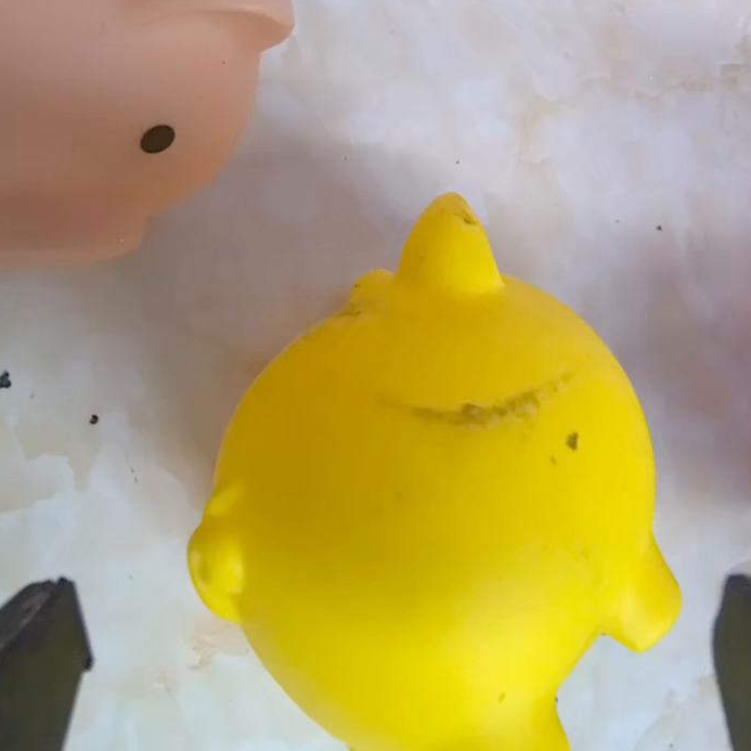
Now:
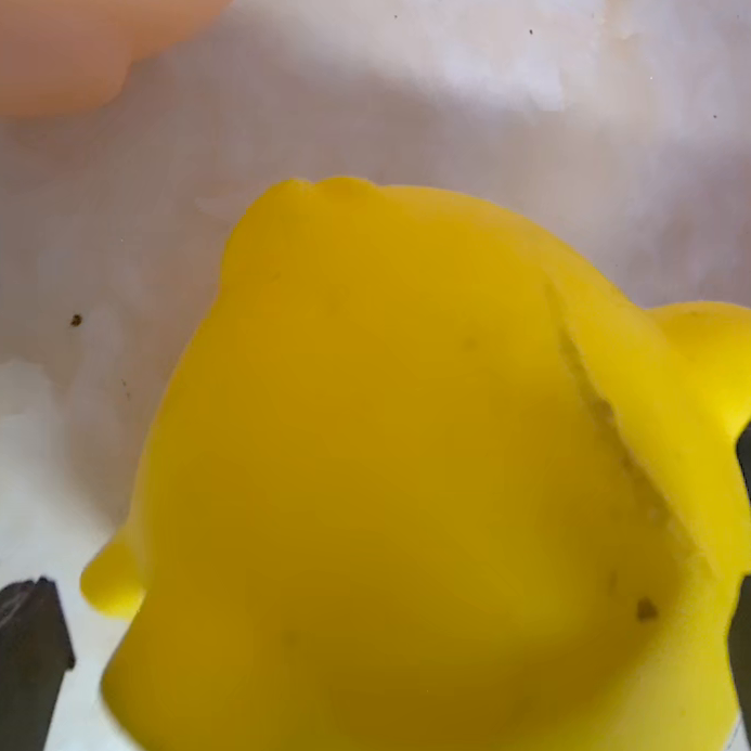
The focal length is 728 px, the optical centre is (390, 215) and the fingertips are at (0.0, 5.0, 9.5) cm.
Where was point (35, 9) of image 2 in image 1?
[81, 199]
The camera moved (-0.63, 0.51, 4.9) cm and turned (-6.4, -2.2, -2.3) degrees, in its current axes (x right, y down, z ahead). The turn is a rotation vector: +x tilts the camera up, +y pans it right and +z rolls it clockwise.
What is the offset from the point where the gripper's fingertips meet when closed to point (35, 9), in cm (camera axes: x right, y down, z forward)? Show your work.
In image 1: (81, 199)
Lens distortion: small, but non-square pixels can throw off triangulation
Depth ≈ 10.7 cm
Right of the camera ≈ -5.2 cm
Down from the camera ≈ -2.8 cm
From the fingertips = (right, down, depth) - fingertips = (-5.2, -2.8, 10.7) - (0.0, 5.0, 9.5) = (-5.2, -7.8, 1.2) cm
Would closing now pinch that exact spot? no
